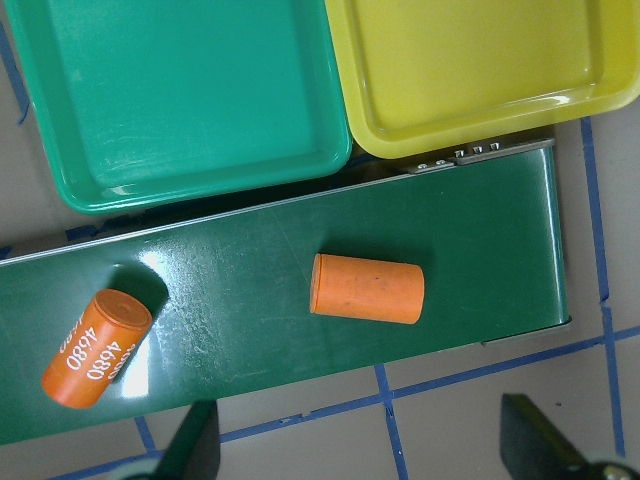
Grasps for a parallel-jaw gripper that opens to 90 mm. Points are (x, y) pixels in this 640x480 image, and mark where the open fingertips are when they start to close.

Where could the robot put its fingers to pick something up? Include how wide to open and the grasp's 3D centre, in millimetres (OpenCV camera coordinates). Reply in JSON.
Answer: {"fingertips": [[357, 325], [370, 245]], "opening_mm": 67, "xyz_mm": [33, 36, 368]}

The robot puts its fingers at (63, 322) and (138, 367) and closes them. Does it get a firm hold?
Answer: Yes

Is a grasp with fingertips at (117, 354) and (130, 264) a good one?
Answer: No

